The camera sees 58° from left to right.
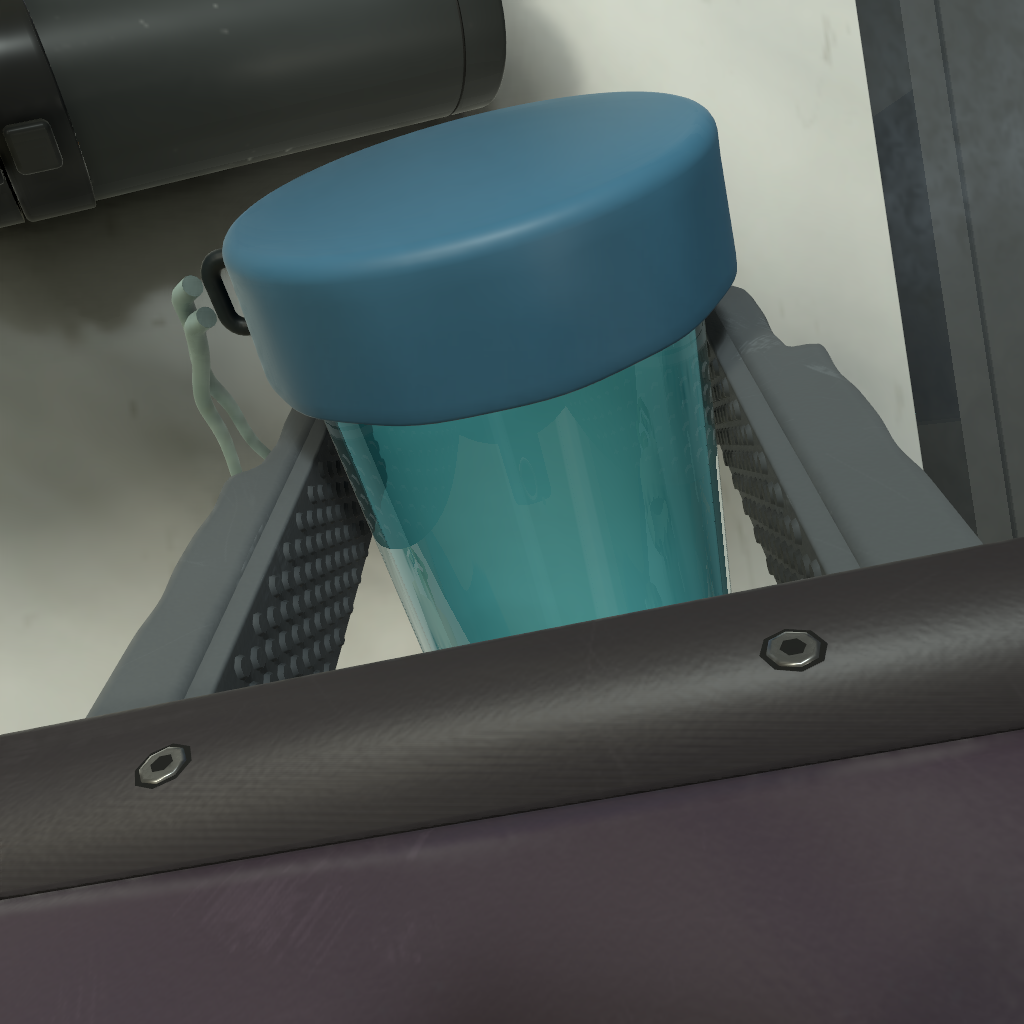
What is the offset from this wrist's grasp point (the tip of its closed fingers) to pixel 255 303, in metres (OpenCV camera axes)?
(-0.039, -0.005, -0.055)

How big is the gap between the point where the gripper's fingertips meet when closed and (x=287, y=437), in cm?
5.0

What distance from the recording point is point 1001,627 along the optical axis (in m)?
0.065

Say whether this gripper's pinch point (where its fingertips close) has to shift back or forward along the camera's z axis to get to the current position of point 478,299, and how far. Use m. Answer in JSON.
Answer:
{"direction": "back", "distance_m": 0.070}

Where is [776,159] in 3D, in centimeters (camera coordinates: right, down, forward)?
(12.2, -16.3, 42.8)

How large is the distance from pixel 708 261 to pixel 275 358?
6.3 cm

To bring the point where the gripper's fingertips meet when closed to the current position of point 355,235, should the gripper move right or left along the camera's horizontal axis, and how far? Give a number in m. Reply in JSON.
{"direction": "left", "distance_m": 0.024}

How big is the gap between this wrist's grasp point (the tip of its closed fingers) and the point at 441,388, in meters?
0.066

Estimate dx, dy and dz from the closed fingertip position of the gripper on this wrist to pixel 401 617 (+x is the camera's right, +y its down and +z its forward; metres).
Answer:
(-0.046, 0.065, 0.175)

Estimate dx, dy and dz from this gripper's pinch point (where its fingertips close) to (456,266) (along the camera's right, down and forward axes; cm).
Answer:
(-1.0, -0.5, -7.3)

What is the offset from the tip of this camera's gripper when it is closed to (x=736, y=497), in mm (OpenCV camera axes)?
(96, 18, 225)

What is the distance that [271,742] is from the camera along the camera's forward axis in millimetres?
74

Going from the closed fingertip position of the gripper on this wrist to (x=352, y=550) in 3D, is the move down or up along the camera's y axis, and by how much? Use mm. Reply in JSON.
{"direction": "down", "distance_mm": 31}

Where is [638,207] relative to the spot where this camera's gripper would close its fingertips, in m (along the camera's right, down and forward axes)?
(0.012, -0.014, -0.069)

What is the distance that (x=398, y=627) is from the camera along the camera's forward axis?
0.358 metres

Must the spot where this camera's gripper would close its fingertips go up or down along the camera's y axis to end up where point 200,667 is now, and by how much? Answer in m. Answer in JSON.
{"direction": "down", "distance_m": 0.042}

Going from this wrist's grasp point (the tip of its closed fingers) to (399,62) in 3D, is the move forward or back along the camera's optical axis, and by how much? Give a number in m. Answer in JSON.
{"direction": "forward", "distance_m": 0.132}

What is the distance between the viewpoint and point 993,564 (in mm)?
71

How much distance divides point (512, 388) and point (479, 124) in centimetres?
6.8

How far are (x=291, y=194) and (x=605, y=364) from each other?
6.6 cm
